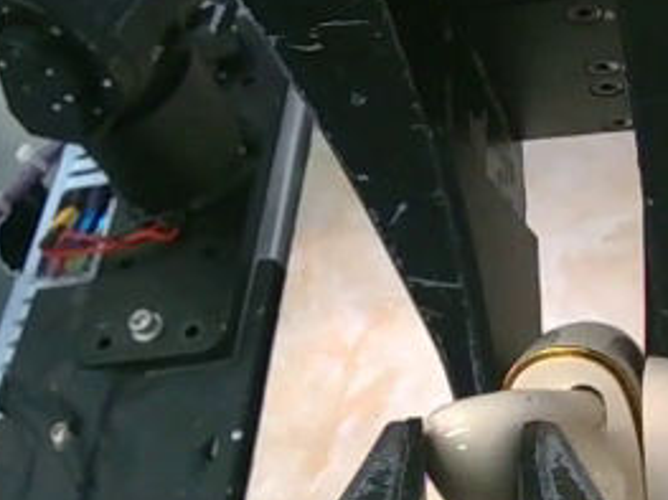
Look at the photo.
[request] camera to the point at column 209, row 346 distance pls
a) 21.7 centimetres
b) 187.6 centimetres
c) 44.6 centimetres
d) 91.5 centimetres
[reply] c)
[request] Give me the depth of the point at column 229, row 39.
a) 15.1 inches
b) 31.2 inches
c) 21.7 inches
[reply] c)
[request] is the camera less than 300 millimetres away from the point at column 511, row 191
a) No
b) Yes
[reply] b)
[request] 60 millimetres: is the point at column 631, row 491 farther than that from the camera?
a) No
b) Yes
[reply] b)
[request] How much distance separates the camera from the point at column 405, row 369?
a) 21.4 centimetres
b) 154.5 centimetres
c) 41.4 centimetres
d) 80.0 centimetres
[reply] c)
